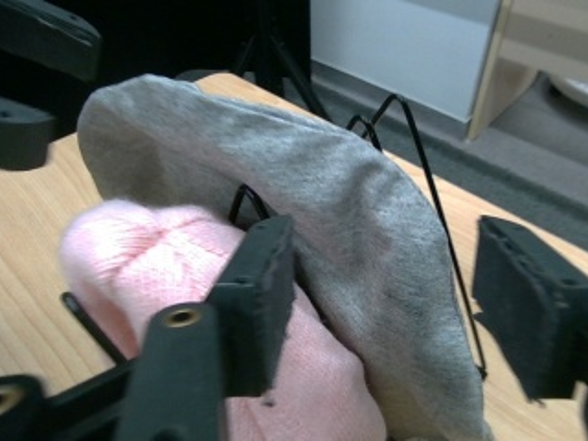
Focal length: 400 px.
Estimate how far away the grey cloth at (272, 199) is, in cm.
13.9
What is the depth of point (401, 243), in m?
0.12
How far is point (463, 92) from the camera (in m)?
1.37
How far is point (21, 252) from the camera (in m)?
0.35
